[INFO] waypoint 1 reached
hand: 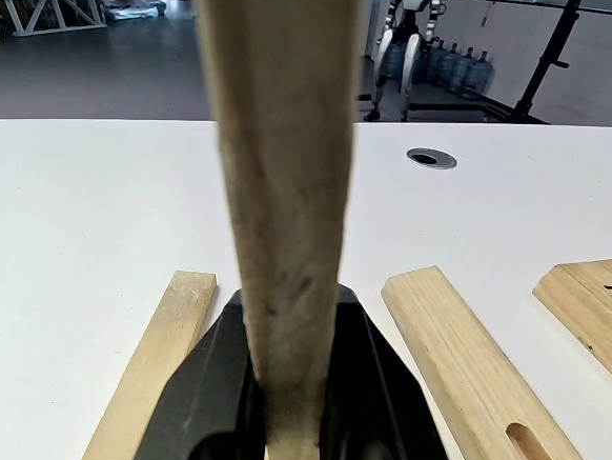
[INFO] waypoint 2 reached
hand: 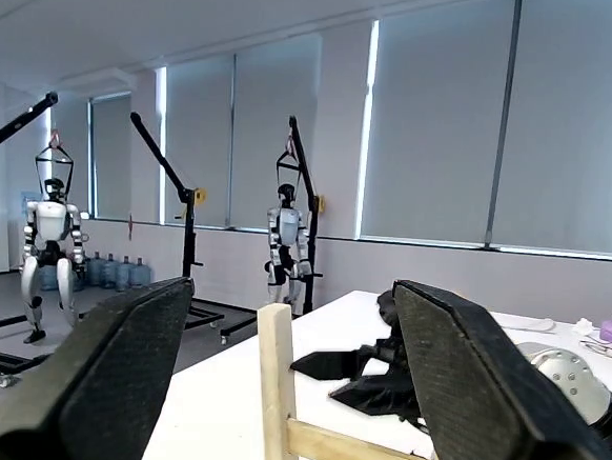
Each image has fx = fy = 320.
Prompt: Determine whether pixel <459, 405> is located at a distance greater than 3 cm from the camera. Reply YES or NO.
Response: YES.

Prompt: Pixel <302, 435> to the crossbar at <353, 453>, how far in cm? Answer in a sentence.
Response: The straight-line distance between pixel <302, 435> and the crossbar at <353, 453> is 4.3 cm.

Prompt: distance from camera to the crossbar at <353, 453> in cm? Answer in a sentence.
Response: The crossbar at <353, 453> appears at a camera distance of 22.8 cm.

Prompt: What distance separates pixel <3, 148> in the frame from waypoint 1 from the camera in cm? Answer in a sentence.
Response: Pixel <3, 148> in the frame from waypoint 1 appears at a camera distance of 32.9 cm.

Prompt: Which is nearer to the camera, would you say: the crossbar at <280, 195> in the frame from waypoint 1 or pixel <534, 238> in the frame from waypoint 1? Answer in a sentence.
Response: From the camera's viewpoint, the closer of the crossbar at <280, 195> in the frame from waypoint 1 and pixel <534, 238> in the frame from waypoint 1 is the crossbar at <280, 195> in the frame from waypoint 1.

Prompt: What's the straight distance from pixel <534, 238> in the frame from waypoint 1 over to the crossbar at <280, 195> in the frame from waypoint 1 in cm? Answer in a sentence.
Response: As the crow flies, pixel <534, 238> in the frame from waypoint 1 to the crossbar at <280, 195> in the frame from waypoint 1 is 30.1 cm.

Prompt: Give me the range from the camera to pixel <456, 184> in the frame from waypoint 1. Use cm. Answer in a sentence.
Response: The distance from the camera to pixel <456, 184> in the frame from waypoint 1 is 34.1 cm.

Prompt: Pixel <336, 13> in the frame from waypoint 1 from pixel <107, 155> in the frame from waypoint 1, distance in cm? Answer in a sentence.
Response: The 3D distance between pixel <336, 13> in the frame from waypoint 1 and pixel <107, 155> in the frame from waypoint 1 comes to 36.3 cm.

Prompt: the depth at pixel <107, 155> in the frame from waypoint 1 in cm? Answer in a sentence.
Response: Pixel <107, 155> in the frame from waypoint 1 sits 33.1 cm from the camera.

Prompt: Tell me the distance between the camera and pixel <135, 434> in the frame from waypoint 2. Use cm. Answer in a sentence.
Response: The camera sees pixel <135, 434> in the frame from waypoint 2 at a depth of 6.3 cm.

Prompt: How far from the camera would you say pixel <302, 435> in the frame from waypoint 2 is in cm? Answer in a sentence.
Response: The distance from the camera to pixel <302, 435> in the frame from waypoint 2 comes out to 24.6 cm.

